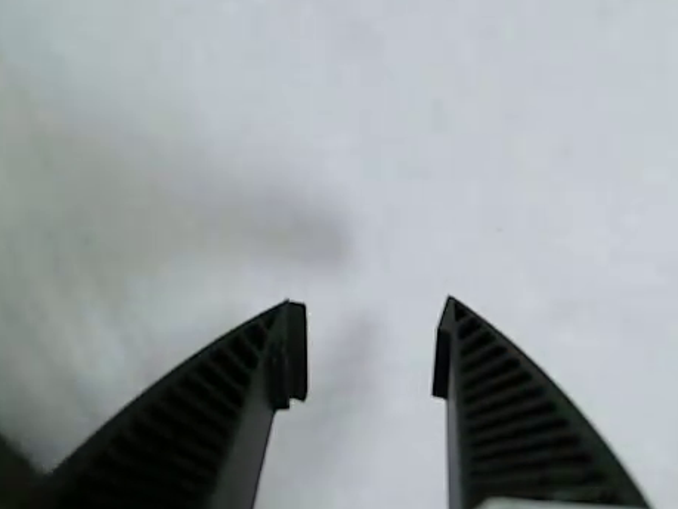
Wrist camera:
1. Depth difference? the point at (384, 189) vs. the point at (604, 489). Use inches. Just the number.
2.0
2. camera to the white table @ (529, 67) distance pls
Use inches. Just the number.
4.8
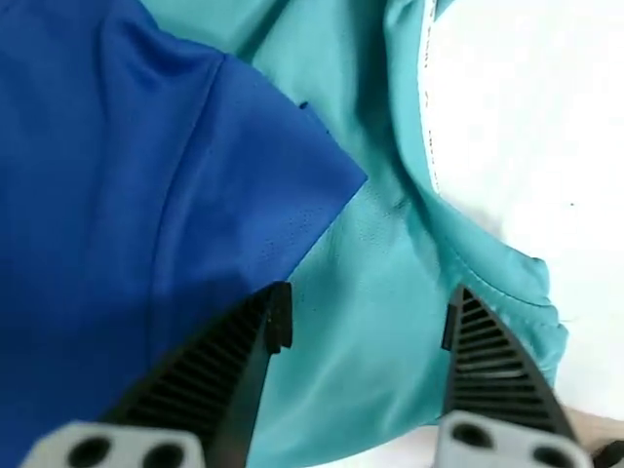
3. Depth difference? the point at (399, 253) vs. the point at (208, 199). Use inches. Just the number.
1.4
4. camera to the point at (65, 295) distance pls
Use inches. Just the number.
4.9
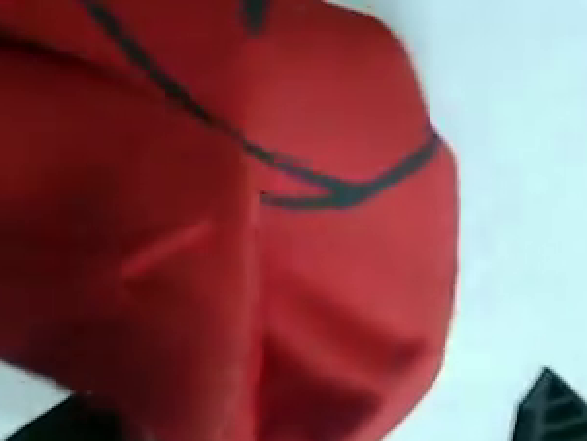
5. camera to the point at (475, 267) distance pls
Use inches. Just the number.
8.2
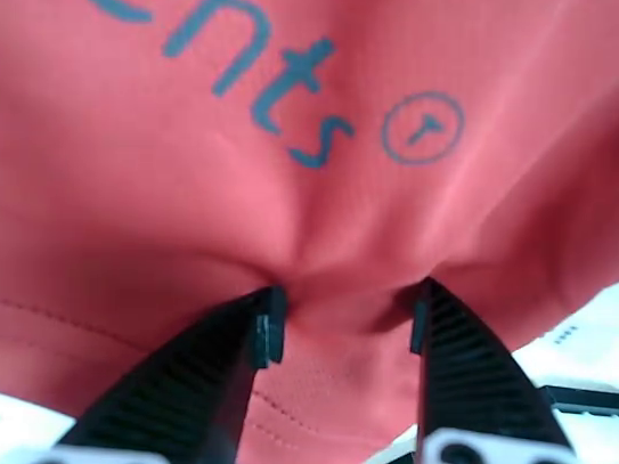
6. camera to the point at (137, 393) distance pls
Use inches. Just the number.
3.6
